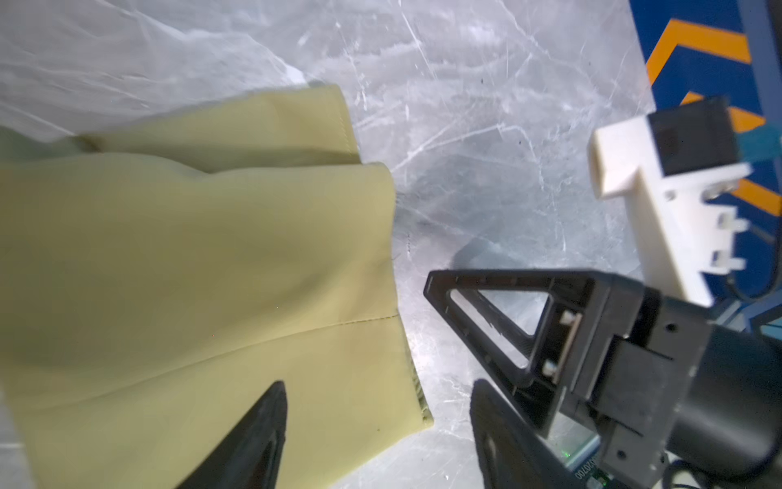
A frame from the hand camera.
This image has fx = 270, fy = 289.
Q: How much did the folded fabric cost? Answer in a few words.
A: Can't tell from the photo
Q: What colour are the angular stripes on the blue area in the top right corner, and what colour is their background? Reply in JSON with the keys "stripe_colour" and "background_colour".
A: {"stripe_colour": "orange", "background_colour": "blue"}
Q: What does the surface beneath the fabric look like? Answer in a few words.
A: Grey with white, marble-like veins
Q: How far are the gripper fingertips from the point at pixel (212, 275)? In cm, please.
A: 11.7
